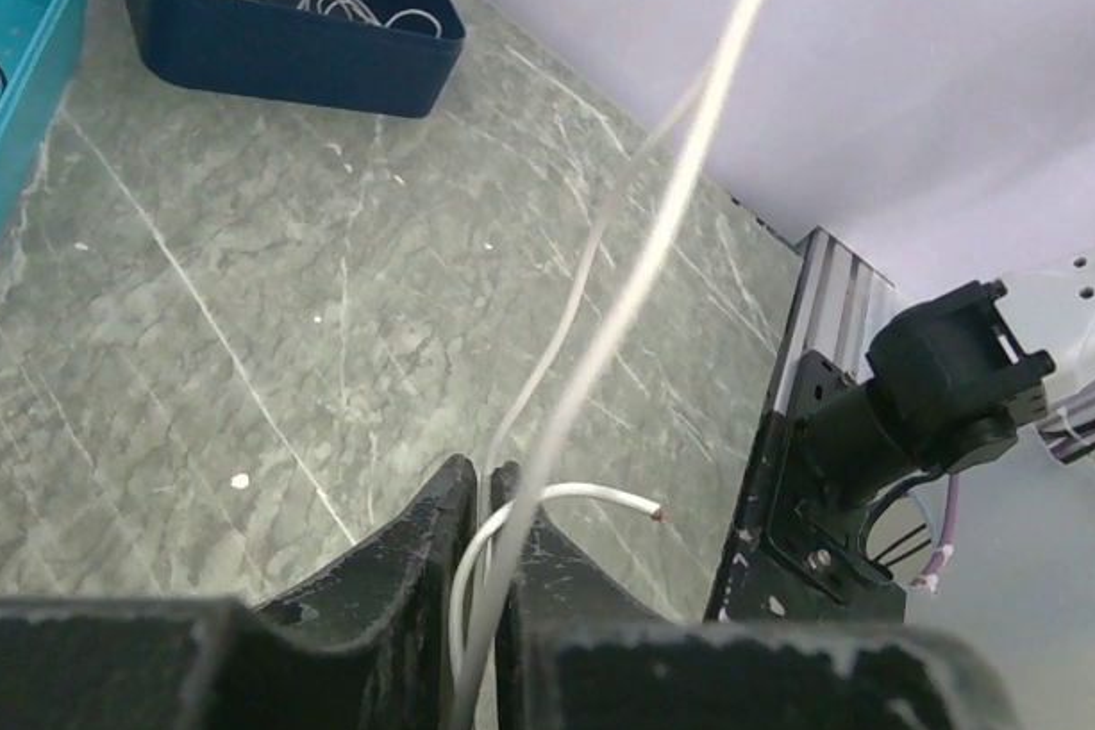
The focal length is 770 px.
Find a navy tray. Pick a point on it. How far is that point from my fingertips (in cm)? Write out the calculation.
Where the fingertips would meet: at (482, 475), depth ≈ 14.9 cm
Navy tray: at (256, 49), depth ≈ 42.3 cm
Forward = object depth - fingertip depth = 42.3 - 14.9 = 27.4 cm
Right of the fingertips ≈ -13.6 cm
Down from the fingertips ≈ -20.3 cm
Total distance = √(forward² + right² + down²) = √(27.4² + (-13.6)² + (-20.3)²) = 36.7 cm
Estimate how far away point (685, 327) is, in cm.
53.2
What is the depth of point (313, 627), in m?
0.070
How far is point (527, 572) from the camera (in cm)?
9.0
